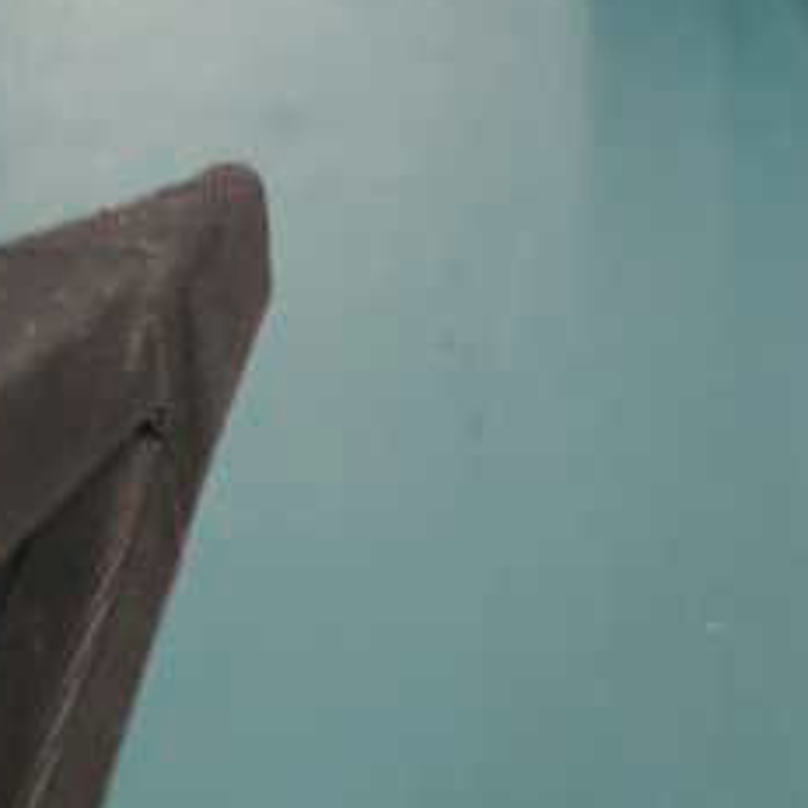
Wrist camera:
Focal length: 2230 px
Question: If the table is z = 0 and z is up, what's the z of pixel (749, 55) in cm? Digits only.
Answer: 0.0

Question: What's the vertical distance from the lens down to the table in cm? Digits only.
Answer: 26.7

